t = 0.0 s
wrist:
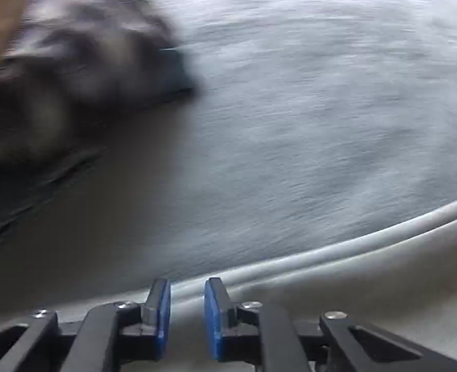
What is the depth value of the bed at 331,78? 11.9in
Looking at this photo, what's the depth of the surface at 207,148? 10.2in
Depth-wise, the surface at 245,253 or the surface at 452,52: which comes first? the surface at 245,253
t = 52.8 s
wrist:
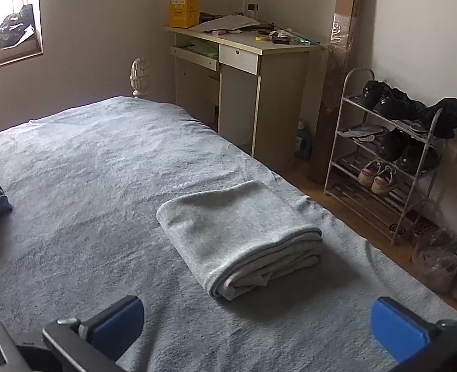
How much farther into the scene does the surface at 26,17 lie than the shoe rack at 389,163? 15.4in
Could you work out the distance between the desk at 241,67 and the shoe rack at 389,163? 31.1in
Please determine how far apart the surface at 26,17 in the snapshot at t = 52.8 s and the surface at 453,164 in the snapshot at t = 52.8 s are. 97.4in
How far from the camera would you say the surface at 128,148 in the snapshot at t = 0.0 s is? 10.4in
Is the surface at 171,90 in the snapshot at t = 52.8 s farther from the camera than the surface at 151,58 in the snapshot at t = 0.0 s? yes
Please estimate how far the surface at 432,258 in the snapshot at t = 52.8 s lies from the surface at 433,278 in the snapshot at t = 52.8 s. 3.5in
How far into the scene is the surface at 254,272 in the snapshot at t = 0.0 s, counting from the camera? 7.4in
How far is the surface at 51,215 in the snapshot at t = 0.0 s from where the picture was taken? 9.1in
